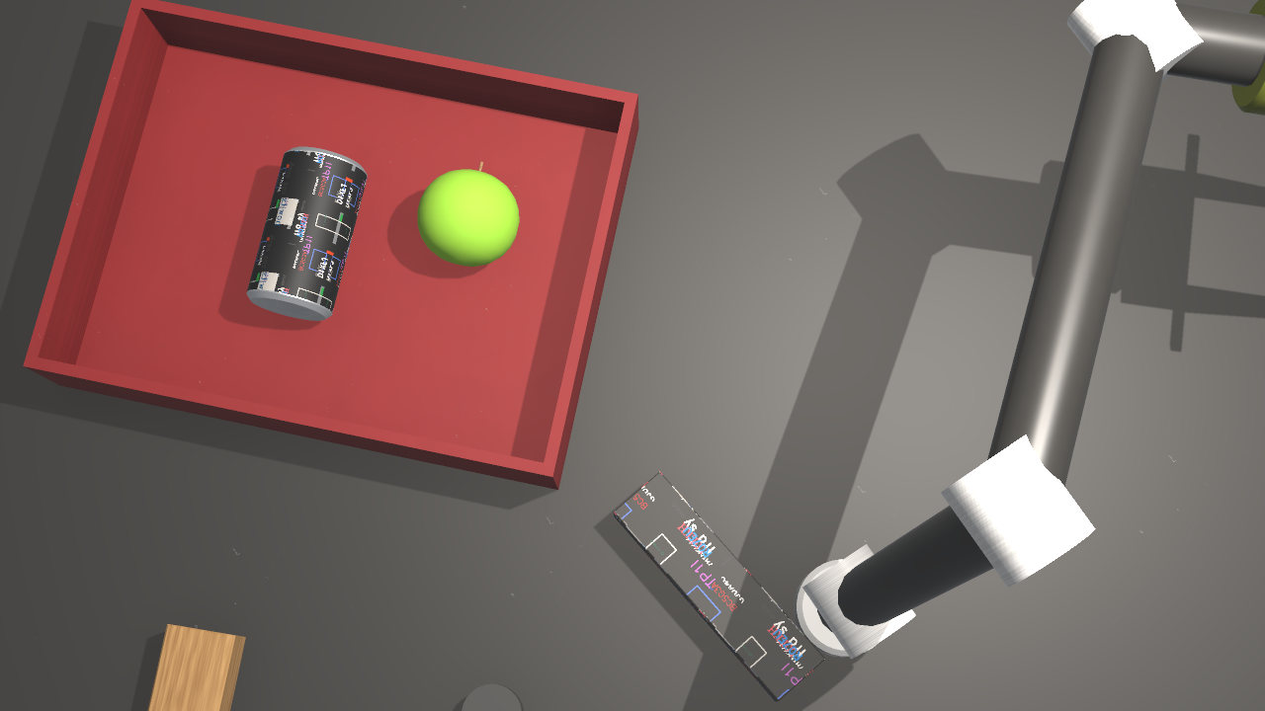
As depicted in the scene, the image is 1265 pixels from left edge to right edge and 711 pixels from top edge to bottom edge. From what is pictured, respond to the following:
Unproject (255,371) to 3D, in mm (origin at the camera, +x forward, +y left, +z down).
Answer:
(1245, 295, 13)

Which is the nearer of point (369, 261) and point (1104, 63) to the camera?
point (1104, 63)

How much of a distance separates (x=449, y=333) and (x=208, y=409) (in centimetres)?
19.2

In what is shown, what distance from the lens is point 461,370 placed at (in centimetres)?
124.4

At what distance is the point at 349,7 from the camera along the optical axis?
131.2cm

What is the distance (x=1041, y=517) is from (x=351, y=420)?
24.16 inches

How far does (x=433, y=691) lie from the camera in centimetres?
119.6

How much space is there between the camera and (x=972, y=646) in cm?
119.9

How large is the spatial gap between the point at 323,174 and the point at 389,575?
0.309 m

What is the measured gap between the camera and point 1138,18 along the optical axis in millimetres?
902

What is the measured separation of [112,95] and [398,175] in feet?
0.739

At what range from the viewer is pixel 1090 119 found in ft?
2.918

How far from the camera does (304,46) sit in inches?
48.86

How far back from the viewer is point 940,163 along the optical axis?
127.9cm

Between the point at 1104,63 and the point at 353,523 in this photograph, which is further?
the point at 353,523

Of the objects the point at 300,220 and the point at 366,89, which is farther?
the point at 366,89

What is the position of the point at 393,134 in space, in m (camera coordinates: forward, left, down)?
(1.285, 0.192, -0.178)
